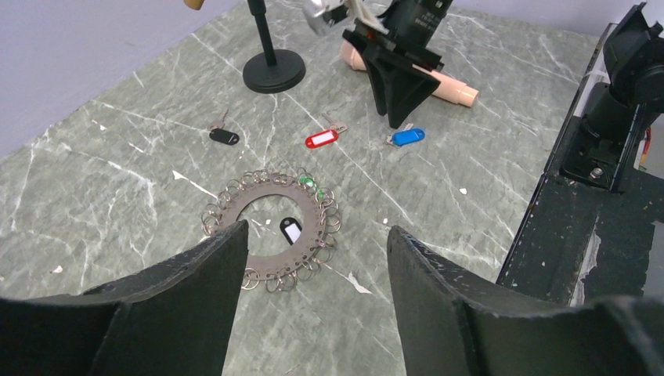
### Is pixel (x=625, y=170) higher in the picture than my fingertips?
Yes.

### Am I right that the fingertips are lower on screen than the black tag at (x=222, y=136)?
Yes.

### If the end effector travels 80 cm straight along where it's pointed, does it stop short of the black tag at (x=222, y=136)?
No.

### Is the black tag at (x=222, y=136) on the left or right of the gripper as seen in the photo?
Left.

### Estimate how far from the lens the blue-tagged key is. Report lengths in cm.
47 cm.

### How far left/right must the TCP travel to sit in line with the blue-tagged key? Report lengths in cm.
Right: 11 cm.

